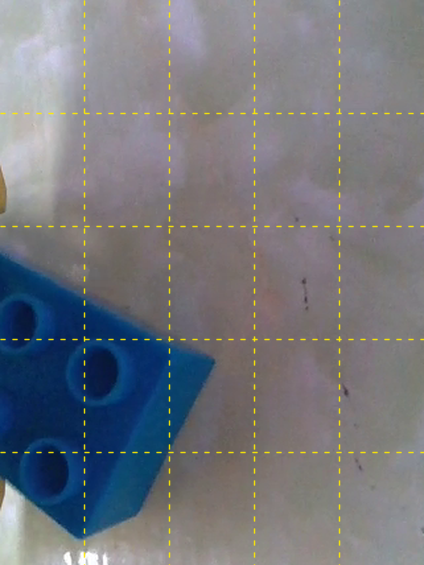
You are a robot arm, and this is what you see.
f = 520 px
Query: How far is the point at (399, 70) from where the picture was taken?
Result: Maybe 92 millimetres.
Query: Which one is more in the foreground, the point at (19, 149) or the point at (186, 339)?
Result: It looks like the point at (186, 339) is nearer.
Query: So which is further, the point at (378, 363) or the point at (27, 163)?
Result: the point at (27, 163)
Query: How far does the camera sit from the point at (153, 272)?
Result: Roughly 98 millimetres from the viewpoint.
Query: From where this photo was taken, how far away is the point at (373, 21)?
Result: It's 95 millimetres away.
